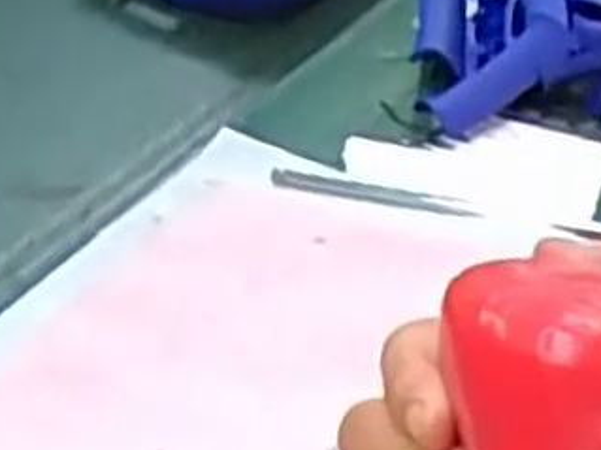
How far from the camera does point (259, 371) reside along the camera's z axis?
54.5cm

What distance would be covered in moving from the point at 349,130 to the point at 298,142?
0.026 m

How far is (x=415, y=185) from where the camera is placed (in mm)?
637

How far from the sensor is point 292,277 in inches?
23.11

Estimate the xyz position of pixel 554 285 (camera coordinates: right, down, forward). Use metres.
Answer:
(0.053, 0.012, 0.304)

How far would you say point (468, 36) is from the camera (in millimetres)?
732

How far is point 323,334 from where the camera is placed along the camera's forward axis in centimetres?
55.9

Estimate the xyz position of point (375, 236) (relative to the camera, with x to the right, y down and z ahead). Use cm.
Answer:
(3.1, 0.5, 60.8)

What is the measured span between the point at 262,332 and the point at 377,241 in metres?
0.072

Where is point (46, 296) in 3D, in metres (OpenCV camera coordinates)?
(-0.100, 0.028, 0.574)

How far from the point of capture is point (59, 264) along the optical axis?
1.940 ft

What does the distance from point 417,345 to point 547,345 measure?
1.84 inches

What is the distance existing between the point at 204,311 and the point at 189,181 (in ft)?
0.311

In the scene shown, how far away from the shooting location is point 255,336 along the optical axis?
55.8 cm

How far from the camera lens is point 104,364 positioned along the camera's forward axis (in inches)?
21.50

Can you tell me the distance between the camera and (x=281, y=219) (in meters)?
0.621
